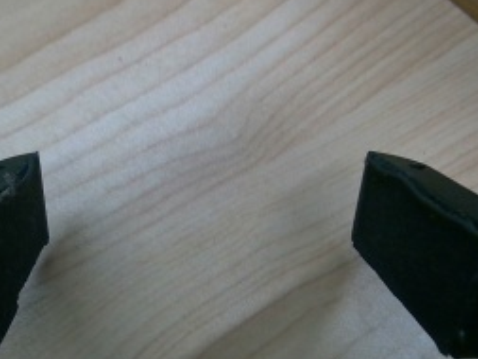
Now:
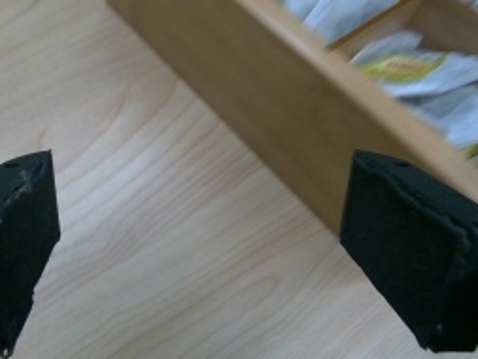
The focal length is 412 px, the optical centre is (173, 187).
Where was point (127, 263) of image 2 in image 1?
[275, 164]
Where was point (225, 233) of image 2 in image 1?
[432, 126]
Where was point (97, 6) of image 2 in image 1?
out of view
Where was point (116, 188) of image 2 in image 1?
[248, 50]
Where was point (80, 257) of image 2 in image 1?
[197, 151]
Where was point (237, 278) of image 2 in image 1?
hidden
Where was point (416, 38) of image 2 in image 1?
out of view
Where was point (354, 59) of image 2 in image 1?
out of view
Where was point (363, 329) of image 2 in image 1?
out of view
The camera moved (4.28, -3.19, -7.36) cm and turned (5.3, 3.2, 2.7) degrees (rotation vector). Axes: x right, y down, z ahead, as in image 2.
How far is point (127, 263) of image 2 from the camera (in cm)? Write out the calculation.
Same point in image 1: (275, 164)
Lens distortion: small
Corrected for the turn = (275, 164) rotated by (-5.3, -3.2, -2.7) degrees = (250, 198)
Parallax in x = 250 - 127 = 123 px
Pixels from centre = 250 - 173 = 77 px
Depth = (focal length * move right - pixels from centre * move ahead) / parallax = (412 * 4.28 - 77 * (-7.36)) / 123 = (1763.36 - (-566.72)) / 123 = 2330.08 / 123 = 18.9 cm
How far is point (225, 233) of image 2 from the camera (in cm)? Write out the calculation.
Same point in image 1: (432, 126)
Lens distortion: small
Corrected for the turn = (432, 126) rotated by (-5.3, -3.2, -2.7) degrees = (396, 155)
Parallax in x = 396 - 225 = 171 px
Pixels from centre = 396 - 173 = 223 px
Depth = (focal length * move right - pixels from centre * move ahead) / parallax = (412 * 4.28 - 223 * (-7.36)) / 171 = (1763.36 - (-1641.28)) / 171 = 3404.64 / 171 = 19.9 cm
